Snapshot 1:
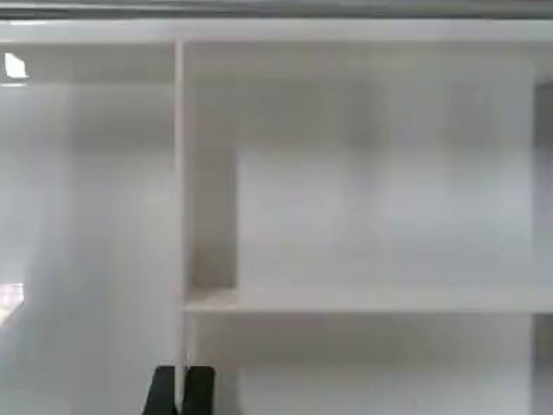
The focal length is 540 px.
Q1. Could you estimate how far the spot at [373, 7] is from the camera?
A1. 5.9 inches

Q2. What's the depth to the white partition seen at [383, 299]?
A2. 6.4 inches

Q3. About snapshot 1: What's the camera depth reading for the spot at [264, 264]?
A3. 6.5 inches

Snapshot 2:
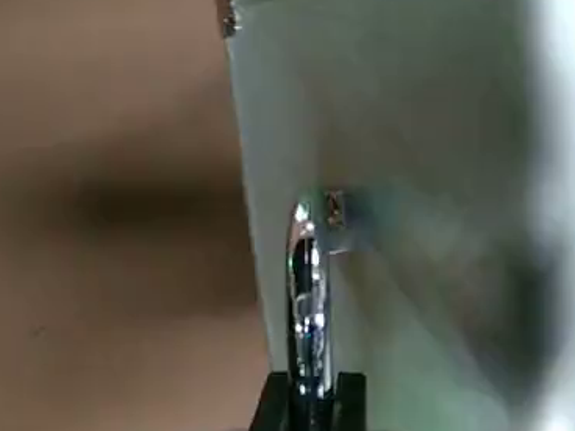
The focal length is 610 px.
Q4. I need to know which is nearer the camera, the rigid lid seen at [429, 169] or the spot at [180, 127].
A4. the rigid lid seen at [429, 169]

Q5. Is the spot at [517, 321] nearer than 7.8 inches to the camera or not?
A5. yes

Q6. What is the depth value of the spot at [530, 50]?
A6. 4.4 inches

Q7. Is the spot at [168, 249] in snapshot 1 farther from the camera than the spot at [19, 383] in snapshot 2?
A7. no

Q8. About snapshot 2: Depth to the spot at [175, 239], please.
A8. 15.7 inches

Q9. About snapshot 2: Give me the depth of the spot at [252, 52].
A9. 7.7 inches

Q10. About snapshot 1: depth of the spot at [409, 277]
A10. 6.6 inches

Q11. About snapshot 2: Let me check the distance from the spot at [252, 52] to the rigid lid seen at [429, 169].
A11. 3.2 inches

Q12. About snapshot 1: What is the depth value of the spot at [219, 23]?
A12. 5.5 inches

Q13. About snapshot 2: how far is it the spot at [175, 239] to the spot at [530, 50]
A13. 12.3 inches

